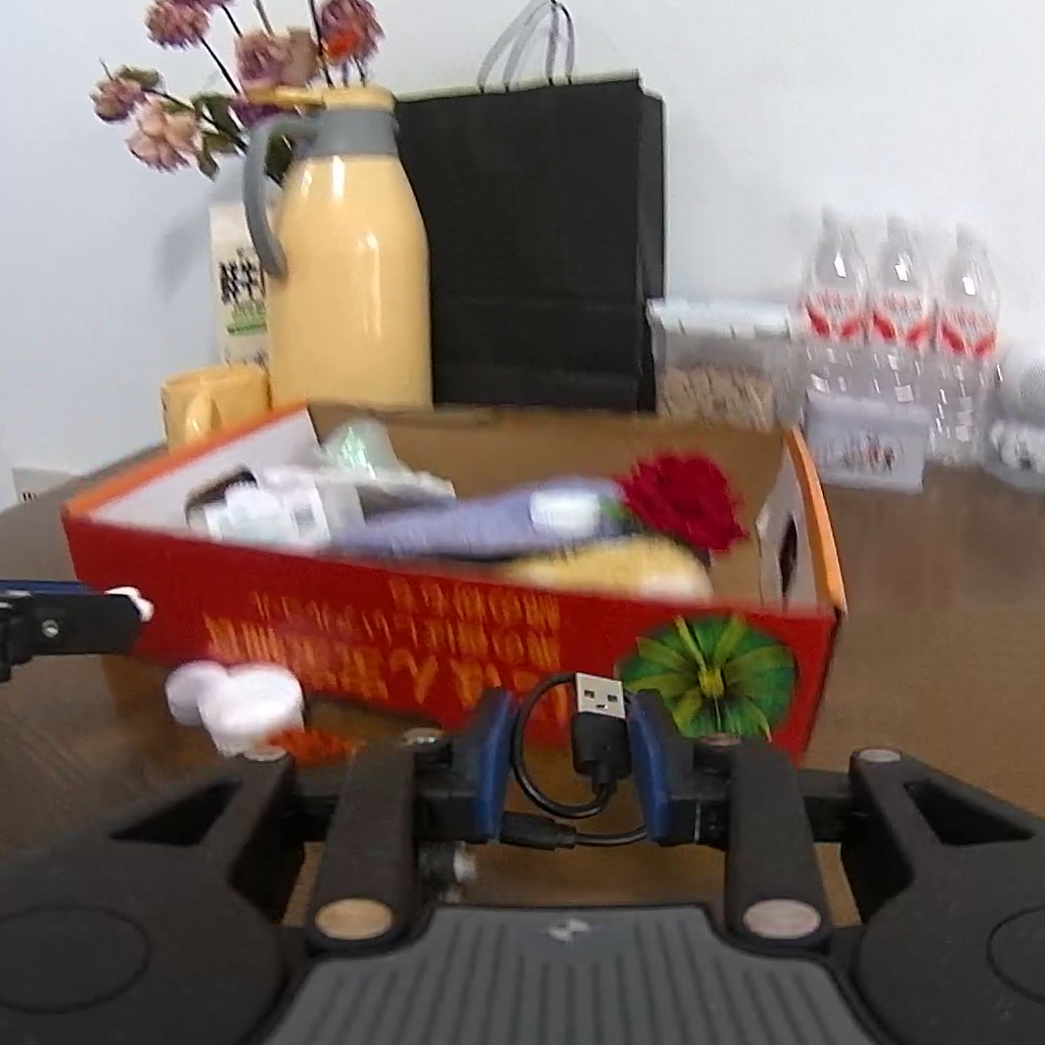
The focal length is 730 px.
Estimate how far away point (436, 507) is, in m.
0.34
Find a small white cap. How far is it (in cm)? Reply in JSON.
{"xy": [257, 700], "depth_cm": 25.2}
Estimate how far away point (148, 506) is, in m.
0.33
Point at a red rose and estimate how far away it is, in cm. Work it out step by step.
Pixel: (681, 496)
Edge pixels: (654, 457), (710, 552)
Apparent span = √((710 - 654)² + (552 - 457)²) = 110 px
Real span ≈ 4.5 cm
Distance = focal length × real span / apparent span = 730 × 4.5 / 110 = 29.9 cm
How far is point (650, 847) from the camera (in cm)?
21.4
